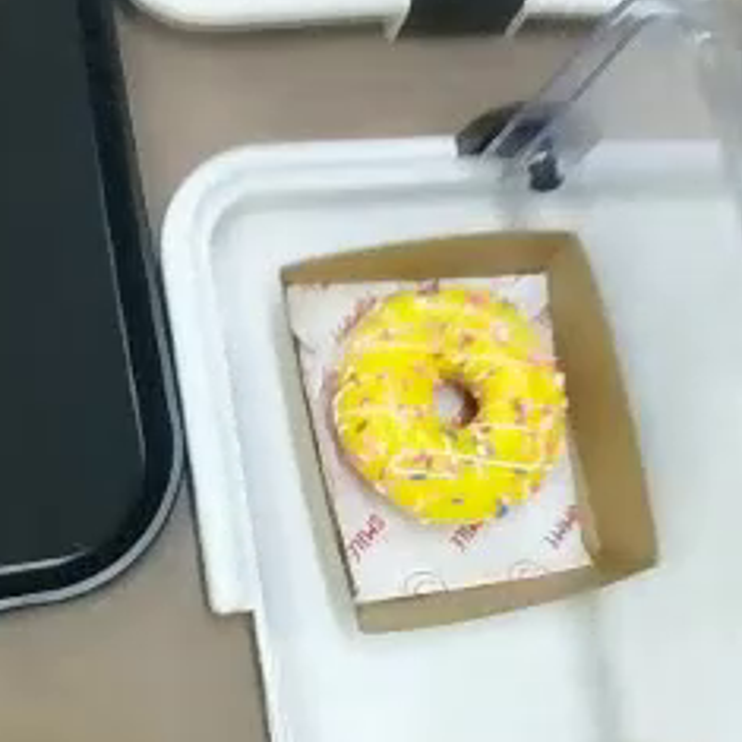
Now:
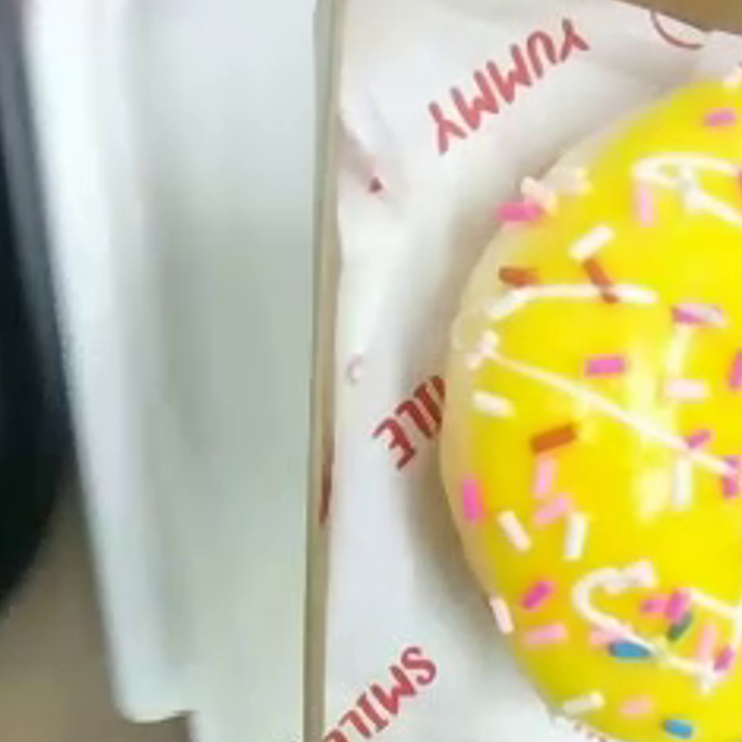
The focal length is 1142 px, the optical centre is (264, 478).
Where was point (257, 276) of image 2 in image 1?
[287, 379]
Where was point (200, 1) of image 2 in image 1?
[246, 236]
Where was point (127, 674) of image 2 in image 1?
[217, 590]
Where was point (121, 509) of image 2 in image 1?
[214, 494]
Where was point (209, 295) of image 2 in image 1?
[261, 389]
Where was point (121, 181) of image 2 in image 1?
[208, 326]
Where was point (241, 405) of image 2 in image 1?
[282, 450]
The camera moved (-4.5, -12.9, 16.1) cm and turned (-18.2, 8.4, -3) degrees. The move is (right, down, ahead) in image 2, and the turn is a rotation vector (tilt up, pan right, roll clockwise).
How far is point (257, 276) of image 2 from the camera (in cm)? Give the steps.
Same point in image 1: (287, 379)
Lens distortion: small
Corrected for the turn = (287, 379) rotated by (18.2, -8.4, 3) degrees = (128, -16)
Parallax in y = -16 - 276 = -292 px
Pixels from centre = -16 - 478 = -494 px
Depth = (focal length · move down - pixels from centre · move ahead) / parallax = (1142 · (-12.9) - (-494) · 16.1) / (-292) = (-14731.8 - (-7953.4)) / (-292) = -6778.4 / (-292) = 23.2 cm
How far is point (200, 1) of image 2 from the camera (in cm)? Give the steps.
Same point in image 1: (246, 236)
Lens distortion: too large to triangulate
Estimated depth ≈ 21.3 cm
